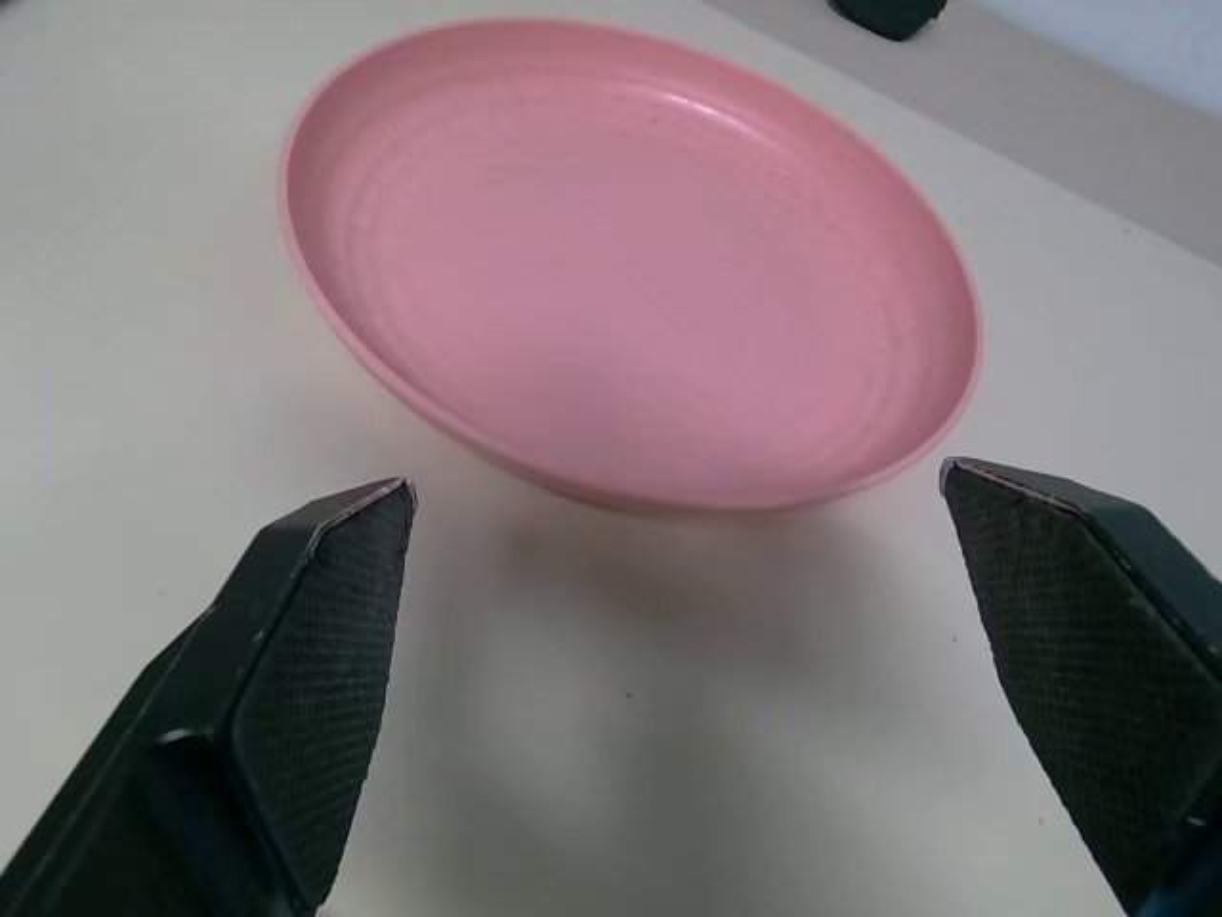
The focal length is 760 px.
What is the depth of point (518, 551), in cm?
16.3
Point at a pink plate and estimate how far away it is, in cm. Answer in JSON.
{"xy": [608, 253], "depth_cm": 22.9}
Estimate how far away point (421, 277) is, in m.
0.202
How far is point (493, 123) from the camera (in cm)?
24.5
